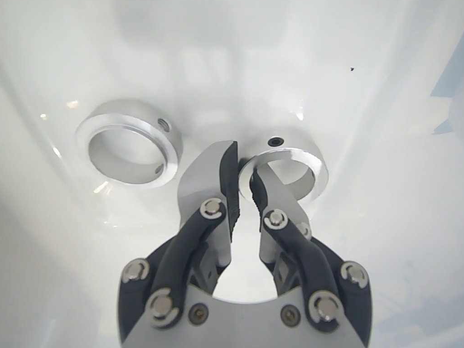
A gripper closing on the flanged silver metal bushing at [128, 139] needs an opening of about 1.8 inches.
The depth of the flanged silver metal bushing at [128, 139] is 4.3 inches.
